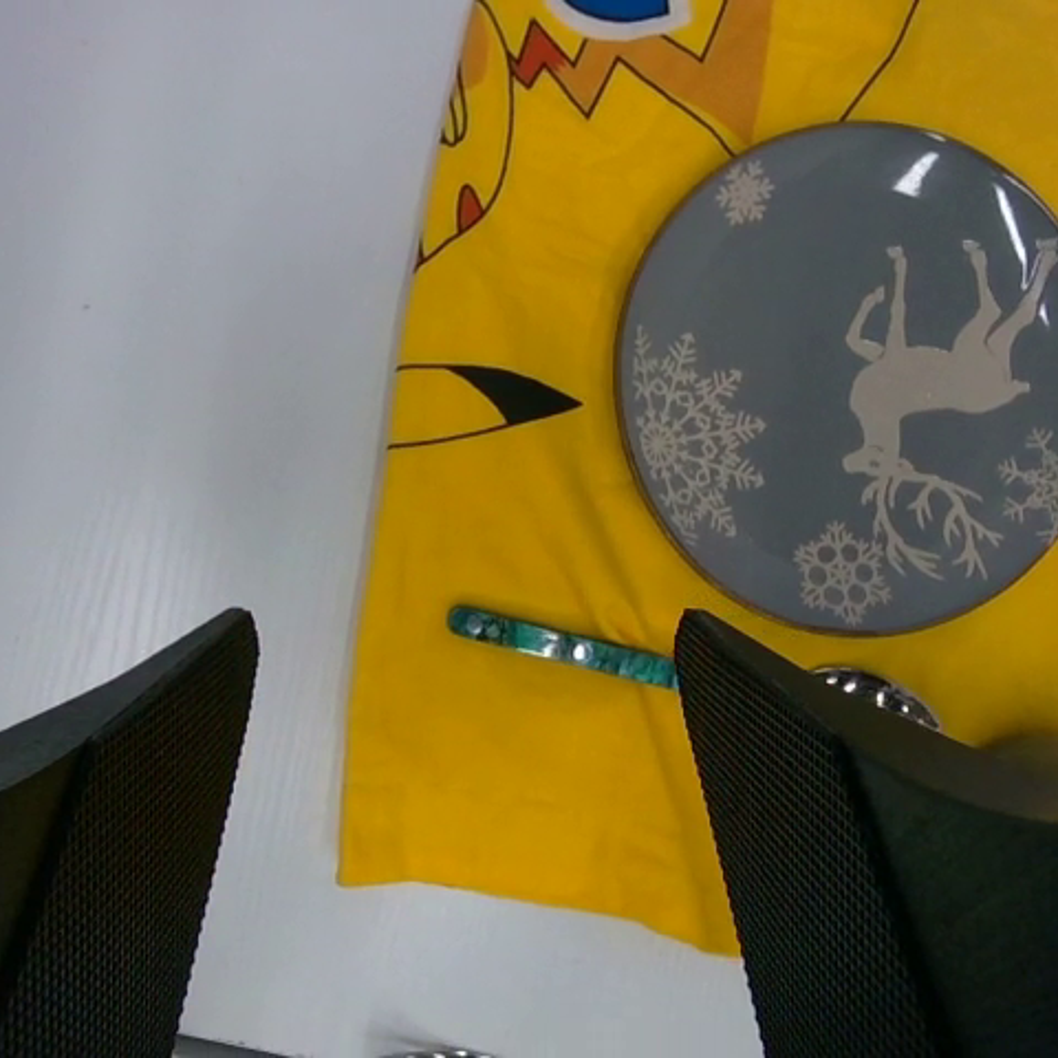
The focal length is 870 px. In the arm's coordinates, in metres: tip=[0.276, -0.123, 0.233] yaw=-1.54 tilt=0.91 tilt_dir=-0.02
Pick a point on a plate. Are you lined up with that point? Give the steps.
Plate: at (865, 342)
Going straight down, the gripper lands at: (432, 591)
Error right in the image ≈ 0.184 m
Error up in the image ≈ 0.107 m
Image right, in the arm's axes = (cos(yaw), sin(yaw)) = (cos(-1.54), sin(-1.54)) = (0.031, -1.000)
Image up, in the arm's axes = (-sin(yaw), cos(yaw)) = (1.000, 0.031)
Move = error right × image right + error up × image up = 0.184 × (0.031, -1.000) + 0.107 × (1.000, 0.031) = (0.113, -0.181) m
Goal = tip + move = (0.276, -0.123) + (0.113, -0.181) = (0.389, -0.304) m
Distance to move = √(0.113² + (-0.181)²) = 0.213 m
Lined up (within 0.02 m)? 0.213 ≥ 0.02, so no
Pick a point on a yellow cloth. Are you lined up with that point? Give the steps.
Yellow cloth: at (508, 772)
Going straight down, the gripper lands at: (432, 591)
Error right in the image ≈ 0.033 m
Error up in the image ≈ -0.076 m
Image right, in the arm's axes = (cos(yaw), sin(yaw)) = (cos(-1.54), sin(-1.54)) = (0.031, -1.000)
Image up, in the arm's axes = (-sin(yaw), cos(yaw)) = (1.000, 0.031)
Move = error right × image right + error up × image up = 0.033 × (0.031, -1.000) + (-0.076) × (1.000, 0.031) = (-0.075, -0.035) m
Goal = tip + move = (0.276, -0.123) + (-0.075, -0.035) = (0.201, -0.158) m
Distance to move = √((-0.075)² + (-0.035)²) = 0.083 m
Lined up (within 0.02 m)? 0.083 ≥ 0.02, so no
